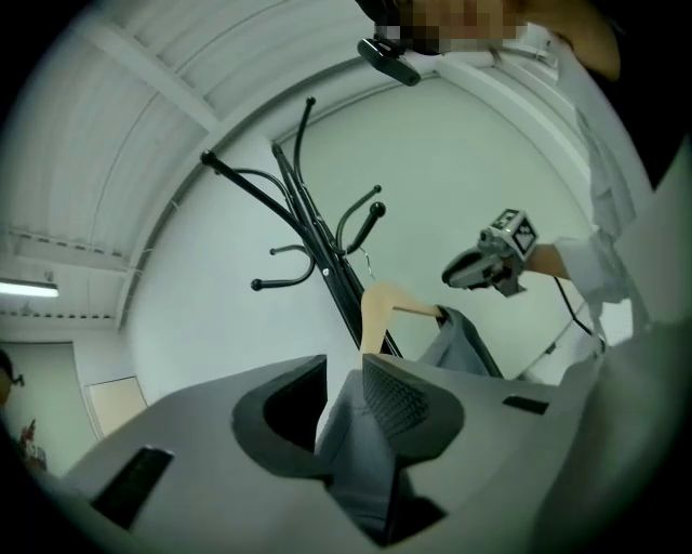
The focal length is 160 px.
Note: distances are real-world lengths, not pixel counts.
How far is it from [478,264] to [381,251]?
1.674ft

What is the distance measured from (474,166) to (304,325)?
1.199 metres

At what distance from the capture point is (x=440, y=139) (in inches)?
28.32

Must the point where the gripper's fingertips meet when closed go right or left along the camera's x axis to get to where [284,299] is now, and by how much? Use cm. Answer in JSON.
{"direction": "left", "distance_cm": 26.1}

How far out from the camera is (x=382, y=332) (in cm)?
19.9

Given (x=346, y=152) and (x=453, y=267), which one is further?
(x=346, y=152)

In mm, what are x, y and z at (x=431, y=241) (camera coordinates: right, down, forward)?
(397, -162, 705)

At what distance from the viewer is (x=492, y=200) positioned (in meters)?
0.647

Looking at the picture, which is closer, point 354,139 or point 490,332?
point 490,332

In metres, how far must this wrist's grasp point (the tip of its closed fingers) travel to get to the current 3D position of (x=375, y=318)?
0.099

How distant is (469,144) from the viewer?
0.680m

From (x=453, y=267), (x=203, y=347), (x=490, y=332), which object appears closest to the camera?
(x=453, y=267)

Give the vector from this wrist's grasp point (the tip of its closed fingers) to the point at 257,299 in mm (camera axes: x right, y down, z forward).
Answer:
(-402, 48, 557)

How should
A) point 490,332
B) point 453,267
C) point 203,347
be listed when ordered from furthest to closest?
point 203,347 → point 490,332 → point 453,267

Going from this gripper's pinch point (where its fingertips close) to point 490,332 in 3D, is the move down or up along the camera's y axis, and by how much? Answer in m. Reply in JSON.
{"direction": "down", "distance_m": 0.221}

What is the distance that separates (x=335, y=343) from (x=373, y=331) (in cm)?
43.5

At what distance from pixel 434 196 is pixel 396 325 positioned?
0.656 meters

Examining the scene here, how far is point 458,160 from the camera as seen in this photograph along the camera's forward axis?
0.693m

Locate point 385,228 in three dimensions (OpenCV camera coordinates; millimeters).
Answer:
(183, -227, 750)

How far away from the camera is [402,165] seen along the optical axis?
755mm

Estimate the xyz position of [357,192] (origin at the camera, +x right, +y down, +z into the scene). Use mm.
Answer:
(54, -439, 792)

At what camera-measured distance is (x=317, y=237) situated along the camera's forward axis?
0.270m

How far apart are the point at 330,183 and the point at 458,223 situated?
700mm

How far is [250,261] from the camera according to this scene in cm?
69.1

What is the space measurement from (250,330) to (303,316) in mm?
293

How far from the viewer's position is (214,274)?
0.743 metres
